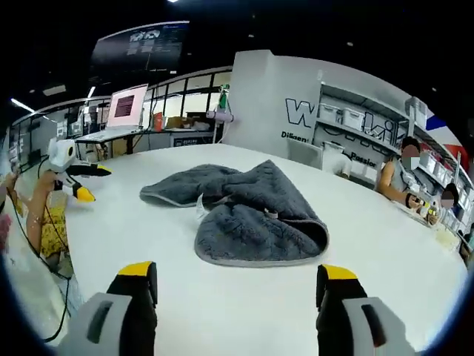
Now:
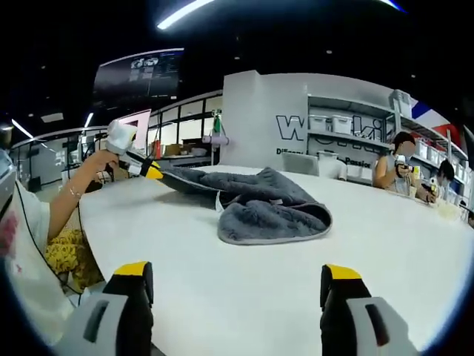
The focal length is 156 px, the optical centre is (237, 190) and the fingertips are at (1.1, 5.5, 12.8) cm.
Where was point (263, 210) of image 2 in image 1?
[250, 221]
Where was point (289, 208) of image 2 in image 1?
[281, 222]
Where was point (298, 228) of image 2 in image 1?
[287, 249]
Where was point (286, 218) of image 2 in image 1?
[276, 234]
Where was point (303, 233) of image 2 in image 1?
[290, 257]
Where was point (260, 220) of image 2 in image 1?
[244, 235]
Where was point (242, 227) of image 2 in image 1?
[222, 241]
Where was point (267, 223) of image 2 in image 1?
[252, 239]
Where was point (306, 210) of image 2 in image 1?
[301, 227]
